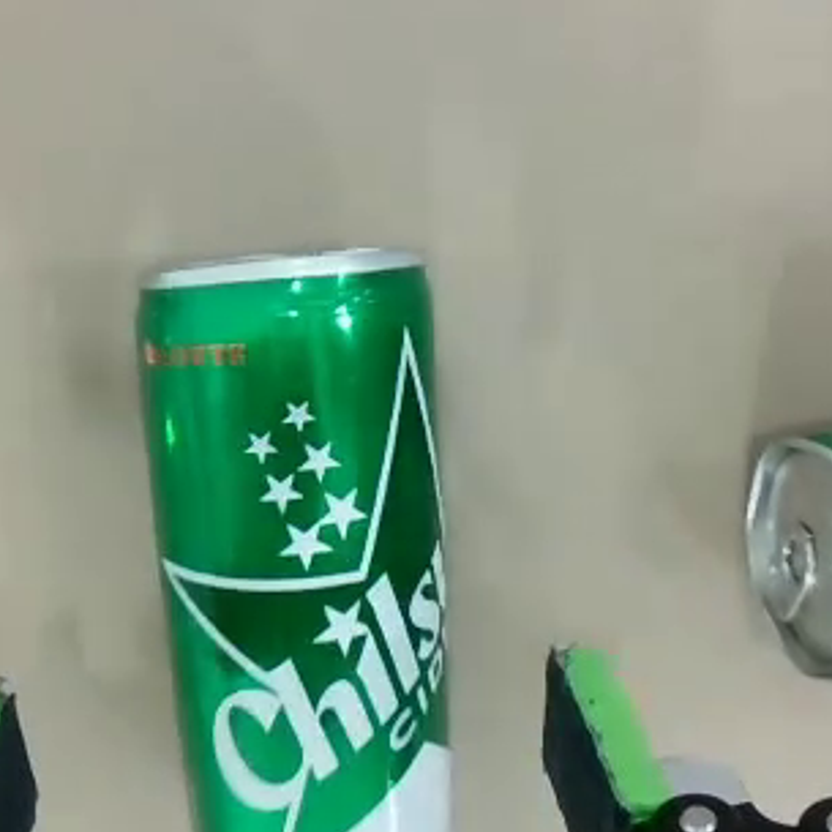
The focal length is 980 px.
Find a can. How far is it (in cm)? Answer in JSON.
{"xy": [287, 364], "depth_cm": 14.8}
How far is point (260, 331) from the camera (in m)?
0.148
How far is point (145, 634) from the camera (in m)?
0.206
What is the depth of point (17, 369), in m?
0.196
